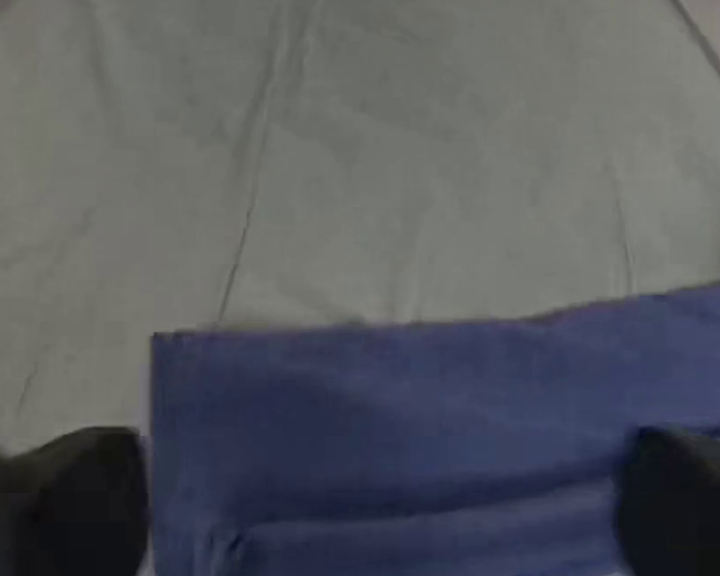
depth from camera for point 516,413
approx. 0.249 meters
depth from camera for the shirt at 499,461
approx. 0.236 meters
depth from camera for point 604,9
approx. 0.516 meters
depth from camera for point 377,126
approx. 0.369 meters
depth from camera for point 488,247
approx. 0.317 meters
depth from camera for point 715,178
approx. 0.366 meters
